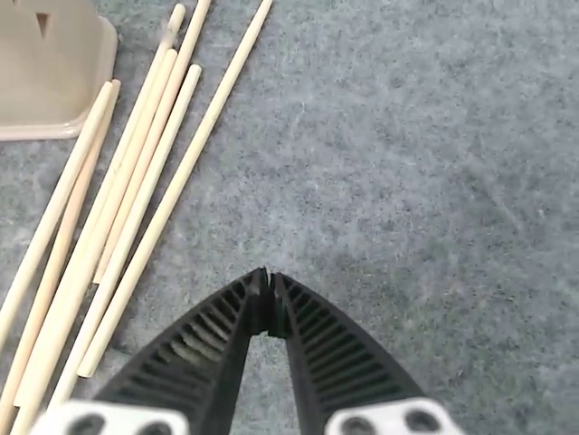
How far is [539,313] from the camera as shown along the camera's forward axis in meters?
0.154

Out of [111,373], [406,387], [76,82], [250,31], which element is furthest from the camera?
[250,31]

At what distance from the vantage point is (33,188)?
0.185m

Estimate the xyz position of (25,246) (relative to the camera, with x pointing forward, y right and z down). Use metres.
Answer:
(0.176, -0.117, 0.012)

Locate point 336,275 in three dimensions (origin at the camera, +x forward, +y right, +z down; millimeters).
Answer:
(165, 15, 23)

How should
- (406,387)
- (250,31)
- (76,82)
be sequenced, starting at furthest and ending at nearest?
(250,31)
(76,82)
(406,387)

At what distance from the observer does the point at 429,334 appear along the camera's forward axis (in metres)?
0.155

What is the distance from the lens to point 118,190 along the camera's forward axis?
0.582ft

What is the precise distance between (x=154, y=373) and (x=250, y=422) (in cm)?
7.6

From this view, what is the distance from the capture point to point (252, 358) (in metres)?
0.156

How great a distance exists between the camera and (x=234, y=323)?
0.104 m

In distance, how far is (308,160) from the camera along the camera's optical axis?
0.182 meters

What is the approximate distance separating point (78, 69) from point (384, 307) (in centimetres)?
16.7

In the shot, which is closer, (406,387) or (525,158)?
(406,387)

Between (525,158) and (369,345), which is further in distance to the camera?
(525,158)

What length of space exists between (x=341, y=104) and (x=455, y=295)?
0.321ft

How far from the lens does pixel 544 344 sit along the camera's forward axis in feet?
0.493

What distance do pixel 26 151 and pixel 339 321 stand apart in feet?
0.569

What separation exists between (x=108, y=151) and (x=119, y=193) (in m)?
0.025

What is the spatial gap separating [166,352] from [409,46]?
0.579 feet

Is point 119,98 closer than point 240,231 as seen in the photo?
No

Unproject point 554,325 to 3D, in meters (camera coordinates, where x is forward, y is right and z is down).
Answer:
(0.152, 0.095, 0.040)

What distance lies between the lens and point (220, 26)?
21.1 centimetres
